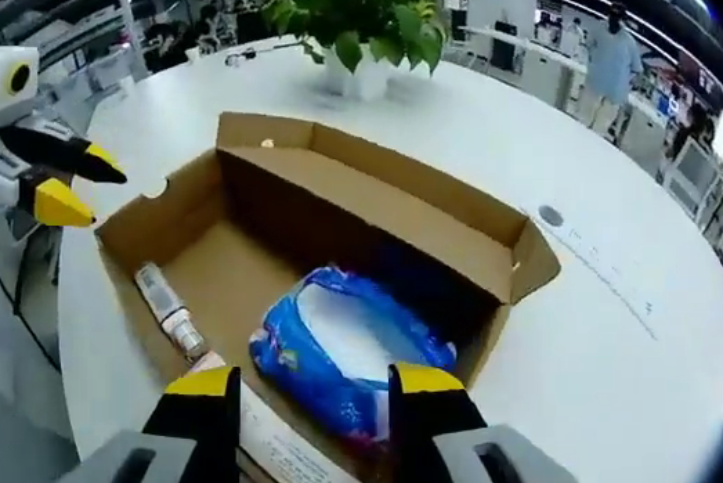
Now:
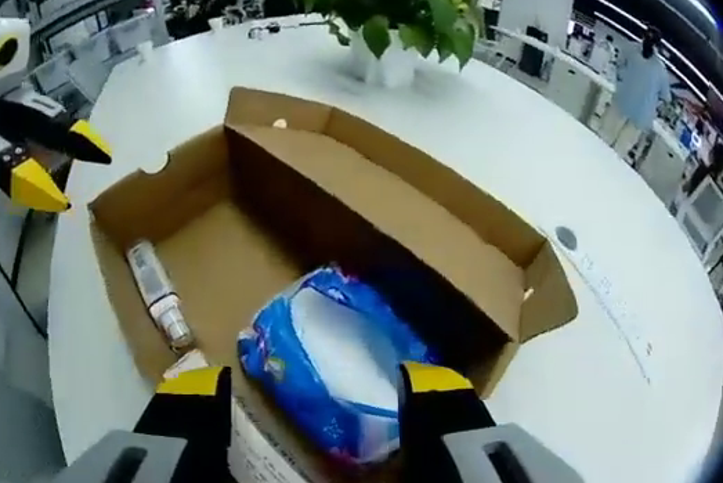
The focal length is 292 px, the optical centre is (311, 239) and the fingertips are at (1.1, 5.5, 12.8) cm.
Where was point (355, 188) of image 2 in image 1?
[346, 194]
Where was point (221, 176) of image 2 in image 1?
[217, 197]
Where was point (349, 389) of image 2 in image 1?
[361, 369]
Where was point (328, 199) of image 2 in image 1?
[322, 205]
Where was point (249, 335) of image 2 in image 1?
[260, 337]
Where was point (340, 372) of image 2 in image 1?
[351, 356]
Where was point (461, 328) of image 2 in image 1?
[459, 305]
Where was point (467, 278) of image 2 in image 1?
[458, 260]
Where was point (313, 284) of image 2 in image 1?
[315, 280]
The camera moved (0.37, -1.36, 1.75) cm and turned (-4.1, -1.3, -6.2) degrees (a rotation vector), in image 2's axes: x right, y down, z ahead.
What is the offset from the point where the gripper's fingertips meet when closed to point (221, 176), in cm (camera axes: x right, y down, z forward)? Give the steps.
Match in image 1: (217, 197)
Lens distortion: too large to triangulate
Depth by eye ≈ 28.6 cm
Right of the camera ≈ -9.3 cm
Down from the camera ≈ -6.5 cm
Offset = (right, down, depth) - fingertips = (-9.3, -6.5, 28.6) - (1.1, 5.5, 12.8) = (-10.4, -12.0, 15.8) cm
Between the fingers? no
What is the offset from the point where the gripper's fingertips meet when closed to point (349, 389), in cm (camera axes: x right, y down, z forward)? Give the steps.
Match in image 1: (361, 369)
Lens distortion: too large to triangulate
Depth by eye ≈ 14.3 cm
Right of the camera ≈ 2.0 cm
Down from the camera ≈ 8.2 cm
Offset = (right, down, depth) - fingertips = (2.0, 8.2, 14.3) - (1.1, 5.5, 12.8) = (0.9, 2.7, 1.5) cm
Between the fingers? no
